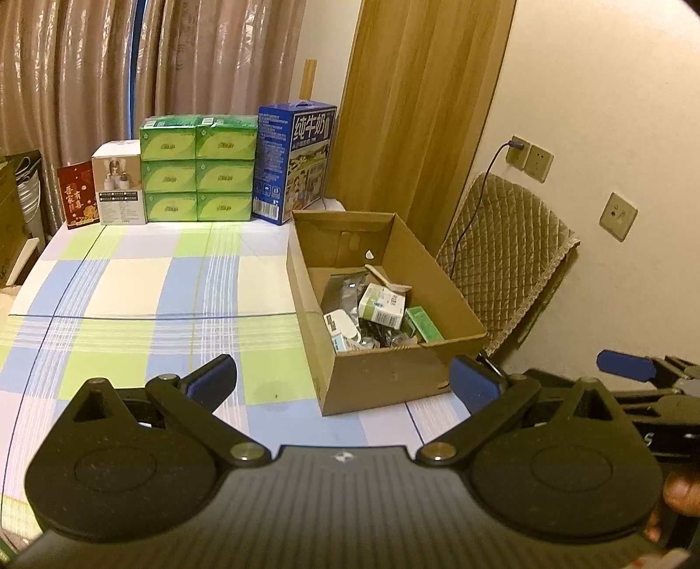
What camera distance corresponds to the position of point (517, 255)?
807mm

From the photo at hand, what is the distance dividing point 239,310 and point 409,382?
1.001 feet

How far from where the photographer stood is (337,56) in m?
0.793

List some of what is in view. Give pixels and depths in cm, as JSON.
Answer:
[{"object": "small green box", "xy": [422, 324], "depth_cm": 50.0}, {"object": "open cardboard box", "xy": [376, 381], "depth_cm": 38.0}, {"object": "blue milk carton", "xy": [295, 175], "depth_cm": 74.5}, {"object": "white box", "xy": [118, 188], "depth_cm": 60.2}, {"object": "red card", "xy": [79, 201], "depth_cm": 57.6}, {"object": "checked tablecloth", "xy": [131, 298], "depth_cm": 49.7}]

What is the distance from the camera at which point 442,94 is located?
83.7cm

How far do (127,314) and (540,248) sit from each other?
3.025ft

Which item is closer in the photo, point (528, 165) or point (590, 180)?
point (590, 180)

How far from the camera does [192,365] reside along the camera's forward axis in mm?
427

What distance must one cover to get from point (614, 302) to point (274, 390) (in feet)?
2.526

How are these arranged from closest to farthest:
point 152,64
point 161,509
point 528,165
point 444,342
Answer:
point 161,509
point 444,342
point 528,165
point 152,64

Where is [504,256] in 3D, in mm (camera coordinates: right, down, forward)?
(455, -62, 850)

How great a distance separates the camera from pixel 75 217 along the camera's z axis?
1.932 ft

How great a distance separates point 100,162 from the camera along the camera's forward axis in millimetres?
549

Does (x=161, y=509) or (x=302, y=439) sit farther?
(x=302, y=439)

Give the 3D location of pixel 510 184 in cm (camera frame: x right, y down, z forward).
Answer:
(48.1, -27.4, 83.5)

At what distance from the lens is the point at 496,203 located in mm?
881

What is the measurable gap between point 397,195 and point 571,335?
2.222 ft

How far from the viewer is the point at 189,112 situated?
1303 mm
